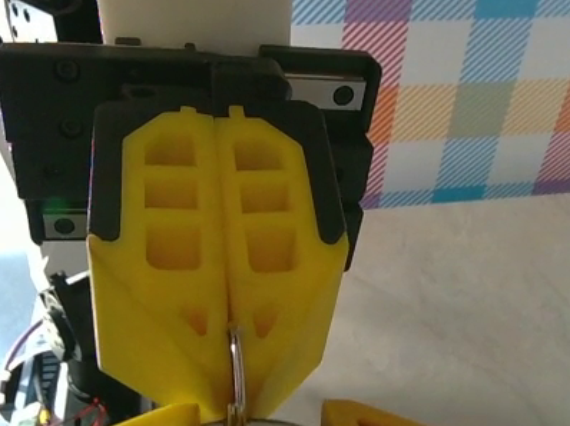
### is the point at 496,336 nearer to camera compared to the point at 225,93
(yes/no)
no

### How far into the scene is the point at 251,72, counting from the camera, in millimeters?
136 mm

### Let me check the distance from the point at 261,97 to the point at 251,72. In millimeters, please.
7 mm

